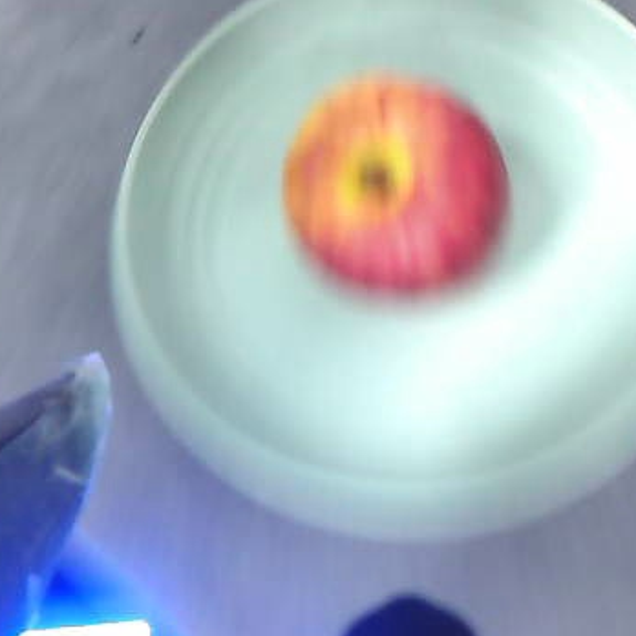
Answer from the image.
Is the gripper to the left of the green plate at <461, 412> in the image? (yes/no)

yes

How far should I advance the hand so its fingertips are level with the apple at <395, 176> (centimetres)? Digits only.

10.4

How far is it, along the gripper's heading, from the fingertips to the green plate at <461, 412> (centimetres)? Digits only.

11.6

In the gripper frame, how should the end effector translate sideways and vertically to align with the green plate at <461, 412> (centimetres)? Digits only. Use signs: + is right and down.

[2.2, 8.3]

